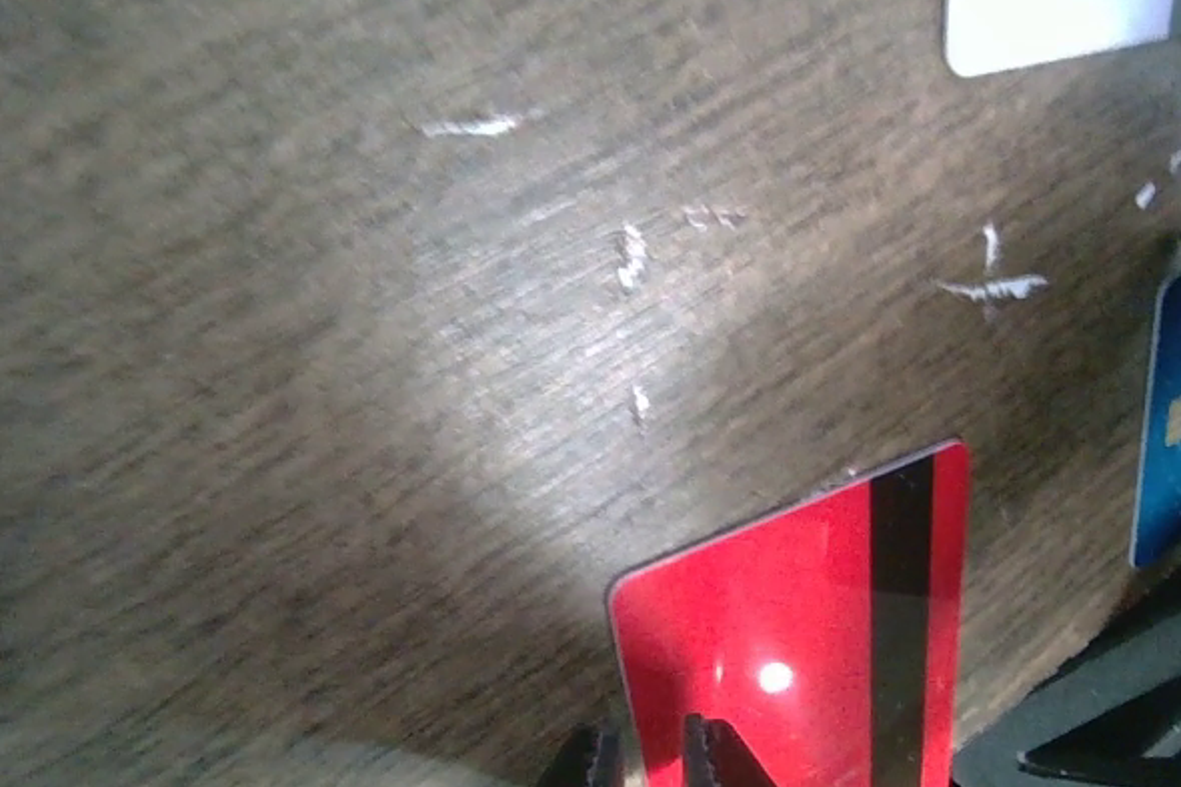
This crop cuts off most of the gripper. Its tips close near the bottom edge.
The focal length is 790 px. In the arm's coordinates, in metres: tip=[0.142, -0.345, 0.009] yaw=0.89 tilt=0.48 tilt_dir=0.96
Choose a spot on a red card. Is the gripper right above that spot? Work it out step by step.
Red card: pixel (803, 625)
Where the gripper would land: (639, 748)
Error right in the picture ~ 0.025 m
Error up in the picture ~ 0.011 m
Picture right, in the arm's axes = (cos(yaw), sin(yaw)) = (cos(0.89), sin(0.89)) = (0.629, 0.777)
Picture up, in the arm's axes = (-sin(yaw), cos(yaw)) = (-0.777, 0.629)
Move = error right * picture right + error up * picture up = 0.025 * (0.629, 0.777) + 0.011 * (-0.777, 0.629) = (0.007, 0.026) m
New position = tip + move = (0.142, -0.345) + (0.007, 0.026) = (0.149, -0.319) m
Distance to move = sqrt(0.007**2 + 0.026**2) = 0.027 m
Lined up (within 0.02 m)? 0.027 >= 0.02, so no
